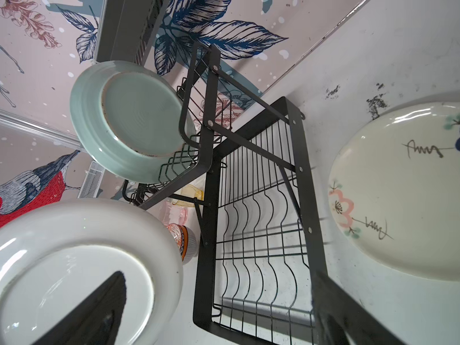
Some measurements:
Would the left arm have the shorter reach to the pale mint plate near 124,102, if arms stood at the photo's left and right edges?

yes

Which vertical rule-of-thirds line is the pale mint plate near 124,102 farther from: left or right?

right

